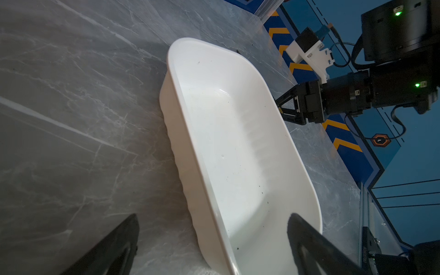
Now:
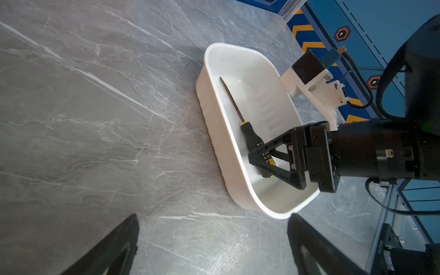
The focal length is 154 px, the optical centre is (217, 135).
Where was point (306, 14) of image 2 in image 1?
[281, 16]
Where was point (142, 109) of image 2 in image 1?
[81, 139]
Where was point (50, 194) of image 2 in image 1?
out of view
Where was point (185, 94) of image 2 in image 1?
[153, 110]
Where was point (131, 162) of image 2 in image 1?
[57, 237]
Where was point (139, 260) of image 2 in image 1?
out of view
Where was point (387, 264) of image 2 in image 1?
[373, 273]
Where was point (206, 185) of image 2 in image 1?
[187, 241]
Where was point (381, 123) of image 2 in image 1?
moved
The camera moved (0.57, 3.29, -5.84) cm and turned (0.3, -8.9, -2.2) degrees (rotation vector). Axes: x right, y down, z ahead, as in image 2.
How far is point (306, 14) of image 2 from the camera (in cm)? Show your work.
In image 1: (281, 16)
Lens distortion: small, but non-square pixels can throw off triangulation
Estimated depth: about 64.3 cm
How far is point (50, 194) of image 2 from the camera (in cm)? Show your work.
In image 1: out of view, so can't triangulate
Estimated depth: about 13.9 cm
